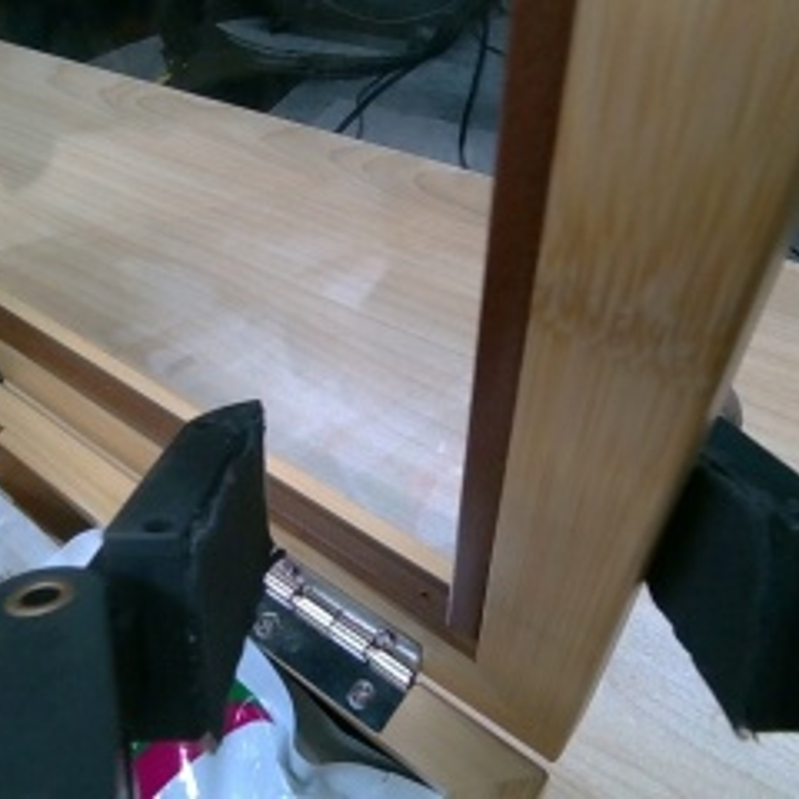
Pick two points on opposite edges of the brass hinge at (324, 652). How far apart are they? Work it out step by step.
Real span ~ 1.6 cm
Edges: (307, 678), (355, 606)
Span in pixels = sqrt((355 - 307)**2 + (678 - 606)**2) = 87 px
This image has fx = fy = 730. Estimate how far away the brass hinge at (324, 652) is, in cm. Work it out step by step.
Distance from the camera = focal length * real span / span in pixels = 730 * 1.6 / 87 = 13.4 cm
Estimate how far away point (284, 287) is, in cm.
30.1
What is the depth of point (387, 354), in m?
0.27
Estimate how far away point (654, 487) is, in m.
0.07
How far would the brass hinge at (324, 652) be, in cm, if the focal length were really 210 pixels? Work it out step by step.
Distance from the camera = focal length * real span / span in pixels = 210 * 1.6 / 87 = 3.9 cm
